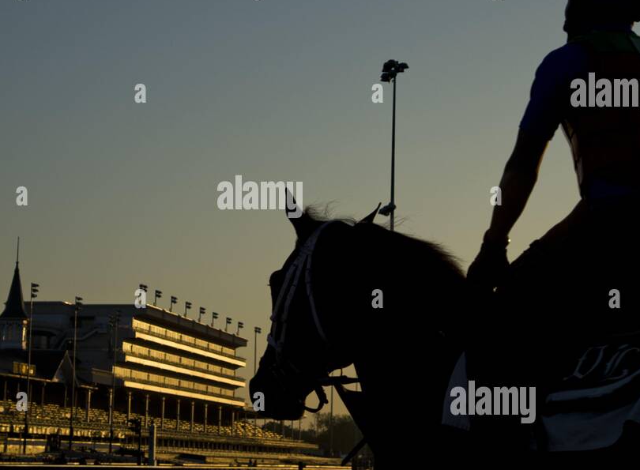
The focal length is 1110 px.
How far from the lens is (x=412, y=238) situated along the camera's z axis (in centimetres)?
478

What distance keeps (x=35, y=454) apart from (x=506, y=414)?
247ft

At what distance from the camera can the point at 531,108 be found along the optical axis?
3964 millimetres

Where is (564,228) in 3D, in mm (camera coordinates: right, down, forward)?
(877, -23, 4032)

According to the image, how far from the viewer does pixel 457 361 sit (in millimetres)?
4016

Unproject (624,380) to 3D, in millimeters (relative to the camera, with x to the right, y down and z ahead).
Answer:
(888, 425, 3286)

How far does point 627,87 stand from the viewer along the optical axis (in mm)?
3838

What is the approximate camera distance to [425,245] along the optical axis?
4.73 m

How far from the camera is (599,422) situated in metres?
3.30

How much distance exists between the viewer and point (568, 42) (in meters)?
4.02

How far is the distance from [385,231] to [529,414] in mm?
1496

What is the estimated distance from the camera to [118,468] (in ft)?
106

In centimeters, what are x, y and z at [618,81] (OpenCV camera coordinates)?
(102, -52, 385)

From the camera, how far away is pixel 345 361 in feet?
16.2
